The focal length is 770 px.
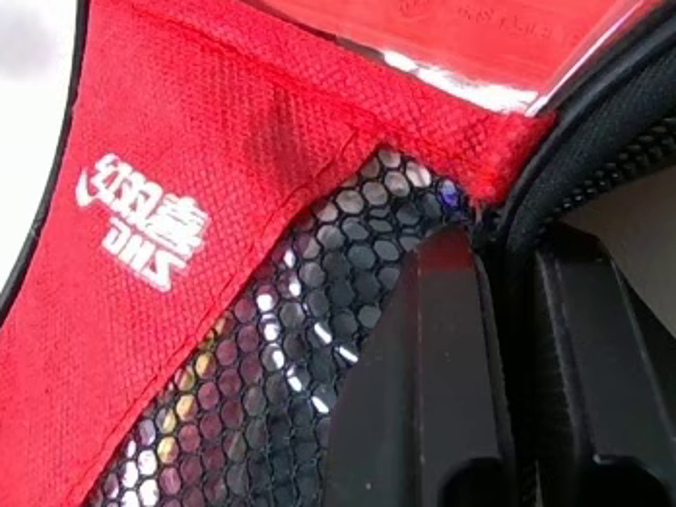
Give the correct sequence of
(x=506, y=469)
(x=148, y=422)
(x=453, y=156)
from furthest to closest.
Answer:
(x=148, y=422)
(x=453, y=156)
(x=506, y=469)

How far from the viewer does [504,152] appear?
0.277 ft

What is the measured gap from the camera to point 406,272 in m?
0.079

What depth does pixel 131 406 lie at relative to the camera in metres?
0.132

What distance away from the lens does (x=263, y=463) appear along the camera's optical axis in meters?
0.115

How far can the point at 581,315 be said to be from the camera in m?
0.071

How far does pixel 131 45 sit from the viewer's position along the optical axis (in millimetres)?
137

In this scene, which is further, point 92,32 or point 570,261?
point 92,32

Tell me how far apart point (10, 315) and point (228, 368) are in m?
0.066

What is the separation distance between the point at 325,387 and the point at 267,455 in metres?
0.015

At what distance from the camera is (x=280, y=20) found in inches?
4.65

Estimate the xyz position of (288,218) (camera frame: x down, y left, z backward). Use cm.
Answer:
(-0.5, 0.7, -11.3)

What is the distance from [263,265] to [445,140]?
0.119 ft

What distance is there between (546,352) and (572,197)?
0.018 meters

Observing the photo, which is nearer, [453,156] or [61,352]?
[453,156]

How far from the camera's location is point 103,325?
138 millimetres

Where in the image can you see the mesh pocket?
(216, 432)

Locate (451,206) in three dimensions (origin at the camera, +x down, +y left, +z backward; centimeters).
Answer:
(-0.6, -1.4, -9.6)
